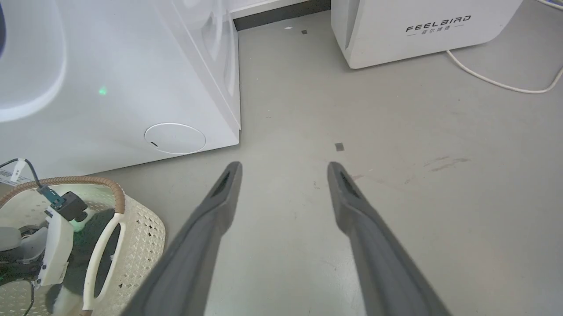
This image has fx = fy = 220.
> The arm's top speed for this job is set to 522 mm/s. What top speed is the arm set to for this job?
522 mm/s
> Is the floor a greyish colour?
Yes, it is.
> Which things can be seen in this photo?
A large white appliance, a filled basket, a white box-like unit with a cable, gripper fingers and the floor
> Could you figure out which of the surface at (273,287) and the washing machine @ (132,79) is farther away?
surface at (273,287)
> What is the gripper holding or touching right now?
Nothing
